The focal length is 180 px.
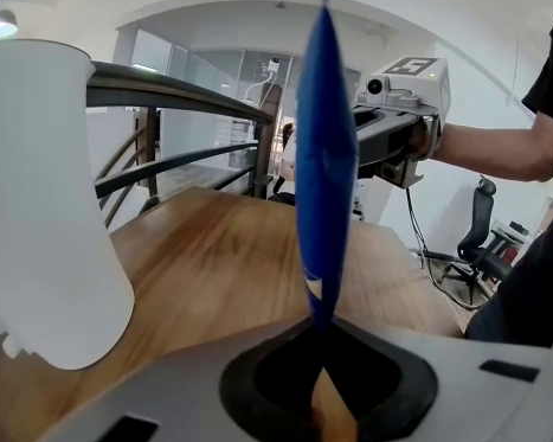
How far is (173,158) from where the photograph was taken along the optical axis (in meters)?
0.525

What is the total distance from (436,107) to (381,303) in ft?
0.848

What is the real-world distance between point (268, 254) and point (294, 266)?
0.048m

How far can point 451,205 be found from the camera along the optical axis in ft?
4.239

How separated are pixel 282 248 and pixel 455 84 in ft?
6.324

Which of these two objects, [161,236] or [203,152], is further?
[203,152]

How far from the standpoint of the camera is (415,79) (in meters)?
0.114

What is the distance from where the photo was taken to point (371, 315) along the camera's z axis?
195 millimetres

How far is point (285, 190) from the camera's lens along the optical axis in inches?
45.69

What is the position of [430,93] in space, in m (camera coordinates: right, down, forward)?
(0.141, -0.128, 0.109)

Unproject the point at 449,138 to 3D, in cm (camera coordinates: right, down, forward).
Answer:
(24.3, -12.6, 16.9)

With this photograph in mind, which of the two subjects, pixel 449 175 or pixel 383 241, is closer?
pixel 383 241

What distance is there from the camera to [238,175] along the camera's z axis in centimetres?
111.3

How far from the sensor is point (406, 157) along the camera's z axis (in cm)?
16.1

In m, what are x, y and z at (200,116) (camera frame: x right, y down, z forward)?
(-1.660, -2.151, 3.447)

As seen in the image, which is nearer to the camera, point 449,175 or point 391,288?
point 391,288

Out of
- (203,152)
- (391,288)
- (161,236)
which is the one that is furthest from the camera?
(203,152)

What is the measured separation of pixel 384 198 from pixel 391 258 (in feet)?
5.248

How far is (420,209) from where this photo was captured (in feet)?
4.739

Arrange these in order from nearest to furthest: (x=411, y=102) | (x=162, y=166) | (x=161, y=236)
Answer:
1. (x=411, y=102)
2. (x=161, y=236)
3. (x=162, y=166)

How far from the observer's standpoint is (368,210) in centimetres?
189.1

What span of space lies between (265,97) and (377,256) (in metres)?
1.500

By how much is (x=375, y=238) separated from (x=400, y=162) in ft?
0.862
